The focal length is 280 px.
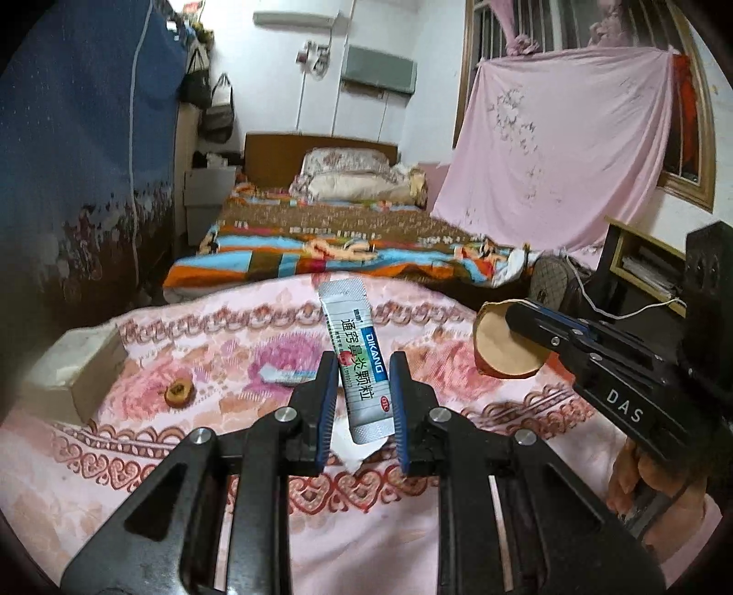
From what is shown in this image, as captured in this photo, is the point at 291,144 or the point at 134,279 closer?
the point at 134,279

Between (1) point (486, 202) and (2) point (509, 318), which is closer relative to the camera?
(2) point (509, 318)

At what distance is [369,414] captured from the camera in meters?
0.105

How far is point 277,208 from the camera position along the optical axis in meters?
1.491

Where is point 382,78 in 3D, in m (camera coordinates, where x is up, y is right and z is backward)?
(1.950, 0.192, -2.021)

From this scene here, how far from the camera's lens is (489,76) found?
4.194ft

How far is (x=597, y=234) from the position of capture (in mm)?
832

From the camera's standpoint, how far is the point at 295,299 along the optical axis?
298 millimetres

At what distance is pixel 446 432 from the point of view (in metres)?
0.066

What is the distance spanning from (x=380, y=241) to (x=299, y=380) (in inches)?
35.89

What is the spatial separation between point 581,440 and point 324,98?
2694 mm

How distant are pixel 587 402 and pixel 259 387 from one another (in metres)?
0.281

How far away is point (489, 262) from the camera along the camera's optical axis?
841mm

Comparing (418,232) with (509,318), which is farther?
(418,232)

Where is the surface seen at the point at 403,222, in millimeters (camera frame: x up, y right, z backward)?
(371, 223, -1468)

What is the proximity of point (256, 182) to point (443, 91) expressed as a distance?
5.557 ft

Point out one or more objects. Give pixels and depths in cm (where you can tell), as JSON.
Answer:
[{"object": "medicine sachet", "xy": [355, 348], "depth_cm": 11.8}, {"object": "fruit peel", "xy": [178, 394], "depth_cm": 16.7}, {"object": "floral tablecloth", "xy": [412, 540]}]

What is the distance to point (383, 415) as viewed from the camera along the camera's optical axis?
10.5 cm
